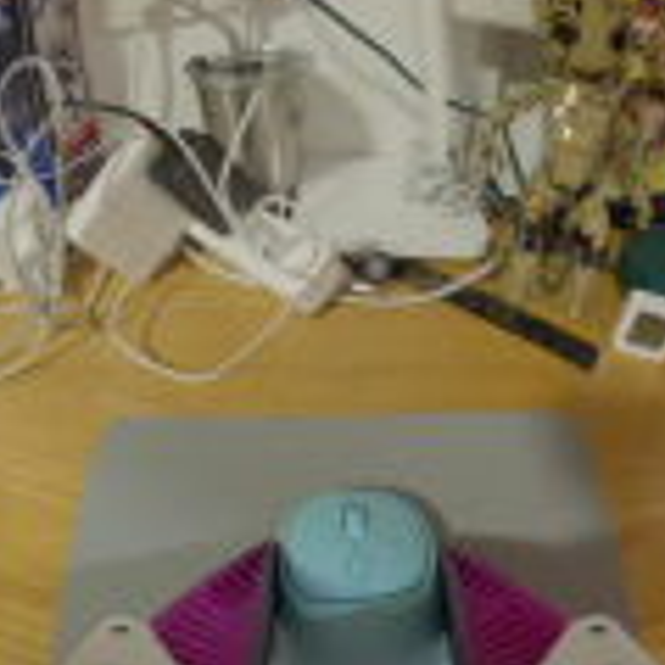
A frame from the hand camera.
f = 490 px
Of the two, point [371, 30] and point [522, 617], the one nearest the camera is point [522, 617].
Seen from the camera, point [634, 153] lies at a depth of 293 millimetres.
Point [522, 617] and point [203, 215] sit about 284 millimetres from each other.
The distance between the camera and point [550, 209] comes out to 289 millimetres.
In this image, the depth of point [181, 176] is roughly 273 millimetres.
Going straight from point [371, 30] to point [550, 209] covers 206 millimetres.
The estimated depth of point [651, 259] from the camera is 298 millimetres.
The range from the camera to point [203, 215] is 305 millimetres.
